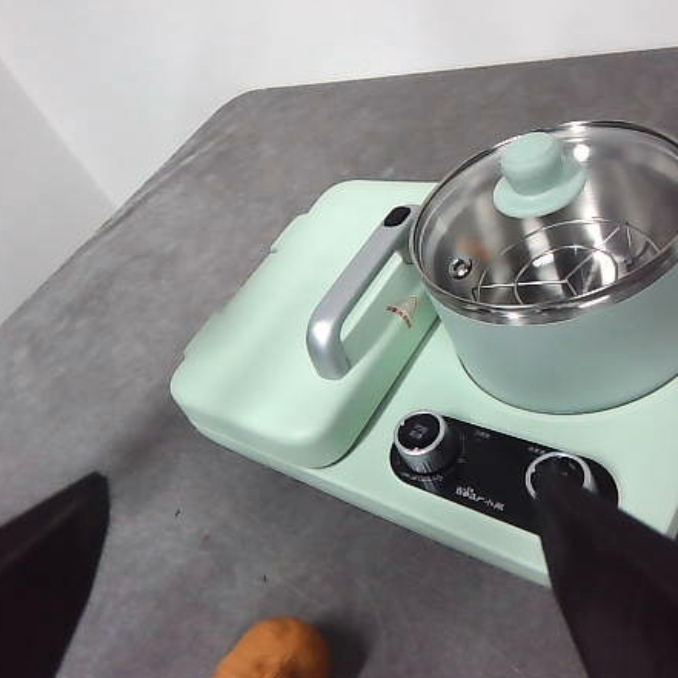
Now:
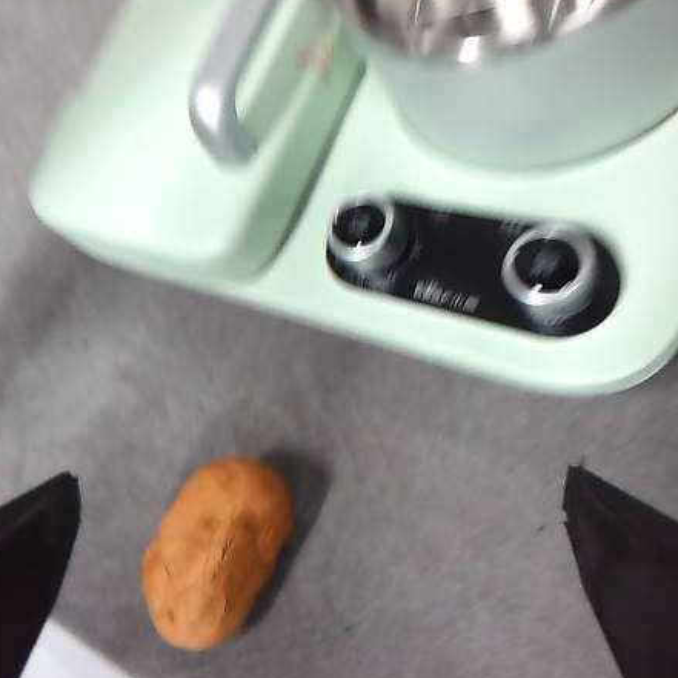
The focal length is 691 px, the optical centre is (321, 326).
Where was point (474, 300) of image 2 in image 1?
[500, 506]
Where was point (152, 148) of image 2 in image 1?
[269, 359]
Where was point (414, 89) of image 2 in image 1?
[468, 342]
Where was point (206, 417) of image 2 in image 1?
[268, 585]
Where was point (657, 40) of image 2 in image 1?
[642, 331]
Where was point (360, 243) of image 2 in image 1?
[417, 449]
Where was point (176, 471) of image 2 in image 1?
[233, 630]
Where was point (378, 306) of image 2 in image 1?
[425, 500]
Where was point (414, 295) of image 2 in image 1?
[454, 496]
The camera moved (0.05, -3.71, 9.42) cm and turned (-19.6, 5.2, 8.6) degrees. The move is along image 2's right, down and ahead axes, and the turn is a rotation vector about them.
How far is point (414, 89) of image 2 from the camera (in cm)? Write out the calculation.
Same point in image 1: (468, 342)
Lens distortion: small
With the camera's turn undone = (468, 342) rotated by (19.6, -5.2, -8.6) degrees = (392, 81)
Shift in x = 392 - 414 = -22 px
Pixels from centre = 392 - 321 = 71 px
Depth = (focal length * move right - pixels from centre * move ahead) / shift = (691 * 0.05 - 71 * 9.42) / (-22) = (34.55 - 668.82) / (-22) = -634.27 / (-22) = 28.8 cm
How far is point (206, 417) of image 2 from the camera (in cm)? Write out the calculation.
Same point in image 1: (268, 585)
Lens distortion: small
With the camera's turn undone = (268, 585) rotated by (19.6, -5.2, -8.6) degrees = (230, 348)
Shift in y = 348 - 417 = -69 px
Pixels from centre = 348 - 326 = 22 px
Depth = (focal length * move down - pixels from centre * move ahead) / shift = (691 * (-3.71) - 22 * 9.42) / (-69) = (-2563.61 - 207.24) / (-69) = -2770.85 / (-69) = 40.2 cm
